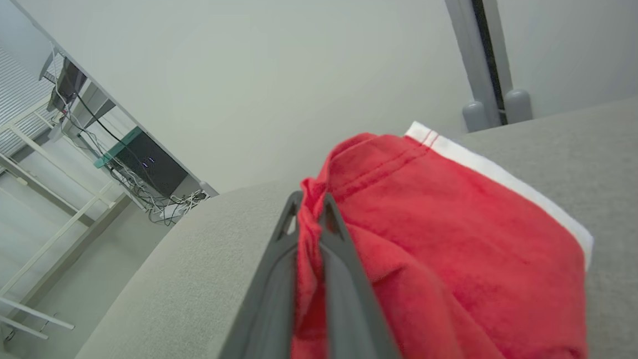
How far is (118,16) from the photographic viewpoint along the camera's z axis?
66.6cm

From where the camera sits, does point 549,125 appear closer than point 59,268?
Yes

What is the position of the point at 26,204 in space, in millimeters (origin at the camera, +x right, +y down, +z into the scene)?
(-2886, 243, 2506)

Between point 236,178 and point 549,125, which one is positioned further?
point 236,178

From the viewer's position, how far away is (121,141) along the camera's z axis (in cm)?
169.9

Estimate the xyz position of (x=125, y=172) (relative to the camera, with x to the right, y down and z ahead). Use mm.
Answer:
(-1304, -48, 1788)

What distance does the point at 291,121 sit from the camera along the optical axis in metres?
0.724

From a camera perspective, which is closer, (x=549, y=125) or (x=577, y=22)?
(x=549, y=125)

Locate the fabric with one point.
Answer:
[448, 254]

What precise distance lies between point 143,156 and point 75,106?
722 mm

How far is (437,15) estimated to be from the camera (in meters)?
0.452

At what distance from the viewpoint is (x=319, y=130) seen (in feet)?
2.343

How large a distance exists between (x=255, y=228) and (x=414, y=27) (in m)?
0.431

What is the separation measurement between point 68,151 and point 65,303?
150.2 cm

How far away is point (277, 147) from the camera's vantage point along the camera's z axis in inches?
32.28

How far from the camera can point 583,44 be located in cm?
41.3

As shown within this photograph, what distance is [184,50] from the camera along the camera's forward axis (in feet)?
2.212

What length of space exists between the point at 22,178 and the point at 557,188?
385.0 centimetres
